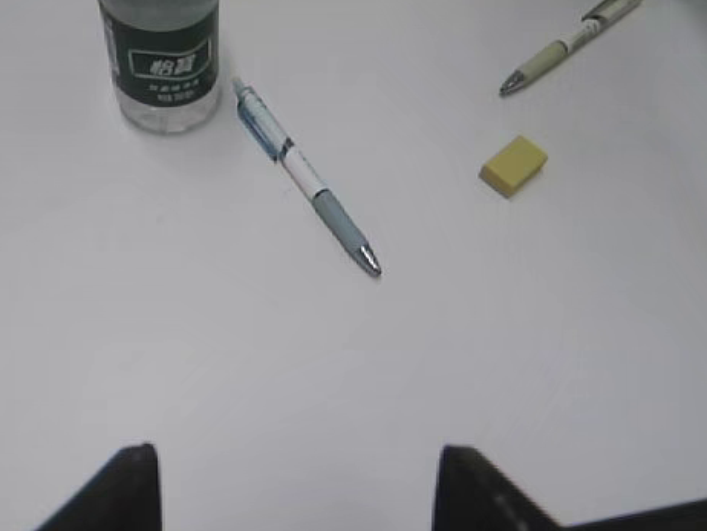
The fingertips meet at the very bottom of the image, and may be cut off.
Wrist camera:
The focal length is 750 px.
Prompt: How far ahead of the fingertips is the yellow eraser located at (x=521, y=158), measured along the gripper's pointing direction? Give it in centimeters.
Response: 32.1 centimeters

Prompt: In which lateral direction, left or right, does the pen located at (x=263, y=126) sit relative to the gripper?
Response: left

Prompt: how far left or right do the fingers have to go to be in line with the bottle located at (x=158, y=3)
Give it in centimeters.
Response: left 5.8 centimeters

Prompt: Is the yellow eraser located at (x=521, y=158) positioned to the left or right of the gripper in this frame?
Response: right

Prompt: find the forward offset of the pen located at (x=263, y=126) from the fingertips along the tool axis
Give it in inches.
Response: 12.9 inches

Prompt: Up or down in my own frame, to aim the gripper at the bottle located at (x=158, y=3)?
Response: up

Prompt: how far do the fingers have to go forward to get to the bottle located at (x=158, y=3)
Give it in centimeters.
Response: 26.1 centimeters

